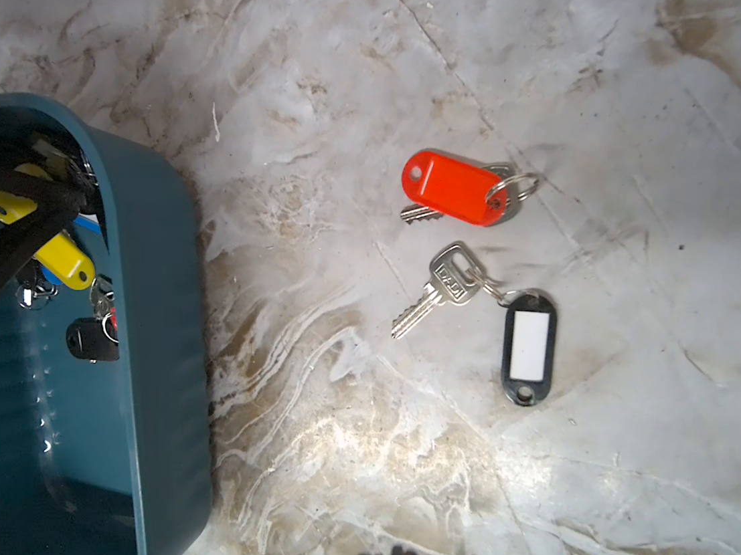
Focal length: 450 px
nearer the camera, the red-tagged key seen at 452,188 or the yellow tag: the red-tagged key
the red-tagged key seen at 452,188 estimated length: 48 mm
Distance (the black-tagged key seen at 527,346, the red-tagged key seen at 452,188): 74 mm
